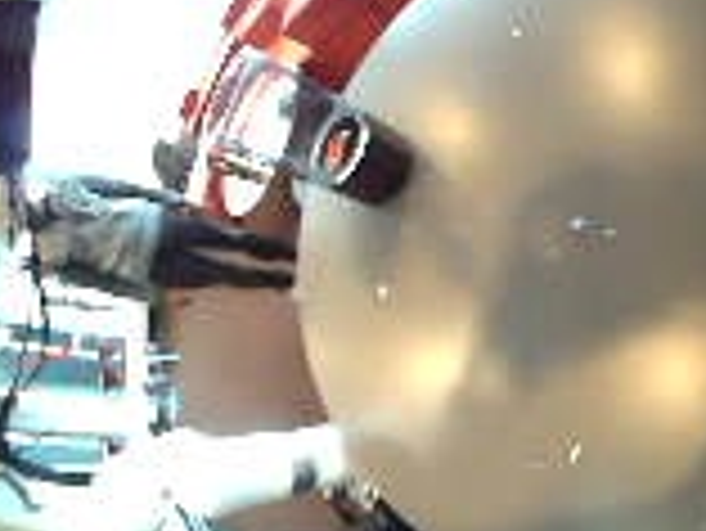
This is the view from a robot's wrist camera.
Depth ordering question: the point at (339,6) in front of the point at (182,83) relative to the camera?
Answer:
Yes
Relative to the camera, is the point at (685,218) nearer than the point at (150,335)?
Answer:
Yes
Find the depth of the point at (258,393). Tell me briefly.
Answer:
Close to 2.38 m.
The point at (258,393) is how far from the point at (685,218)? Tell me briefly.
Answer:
2.59 m or so.
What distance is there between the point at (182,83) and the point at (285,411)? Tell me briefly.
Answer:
4.61 m or so.
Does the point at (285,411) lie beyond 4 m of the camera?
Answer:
No
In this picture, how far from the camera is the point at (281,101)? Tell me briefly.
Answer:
Roughly 0.34 m.
